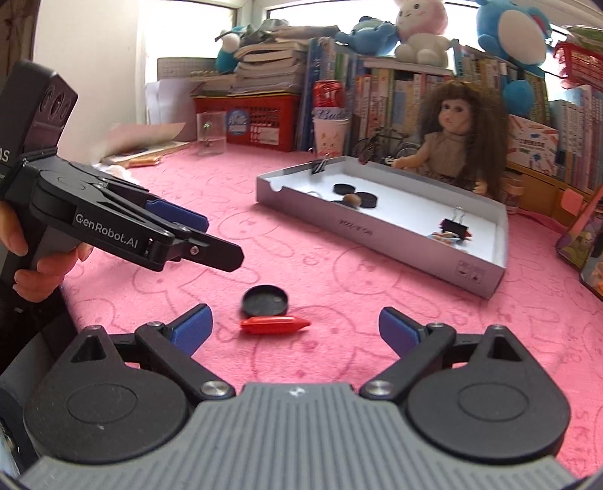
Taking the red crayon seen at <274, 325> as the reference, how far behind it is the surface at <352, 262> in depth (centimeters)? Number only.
8.4
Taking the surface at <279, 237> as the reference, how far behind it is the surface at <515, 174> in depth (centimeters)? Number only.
12.1
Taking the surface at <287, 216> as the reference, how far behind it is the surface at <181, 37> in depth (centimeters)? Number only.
35.0
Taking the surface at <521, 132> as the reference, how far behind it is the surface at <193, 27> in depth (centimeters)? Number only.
31.0
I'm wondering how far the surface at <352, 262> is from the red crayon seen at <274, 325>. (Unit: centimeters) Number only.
11.2
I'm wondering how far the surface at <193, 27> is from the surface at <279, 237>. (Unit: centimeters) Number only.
89.3
